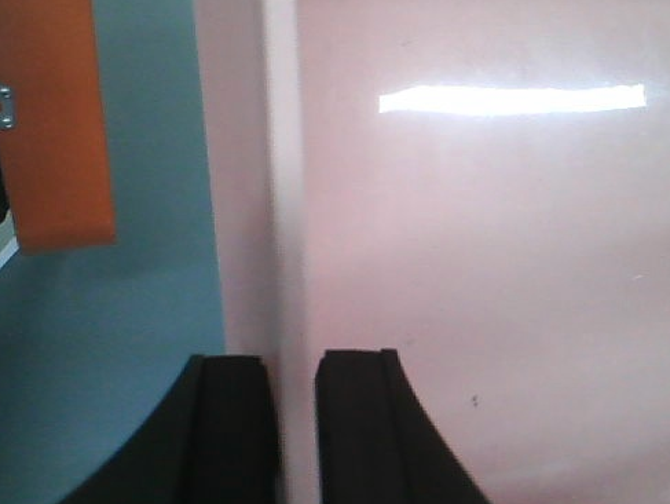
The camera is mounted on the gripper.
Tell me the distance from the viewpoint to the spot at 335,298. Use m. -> 0.194
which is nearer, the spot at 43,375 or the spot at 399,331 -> spot at 399,331
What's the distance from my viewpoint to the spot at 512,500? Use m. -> 0.210
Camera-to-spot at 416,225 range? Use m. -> 0.188
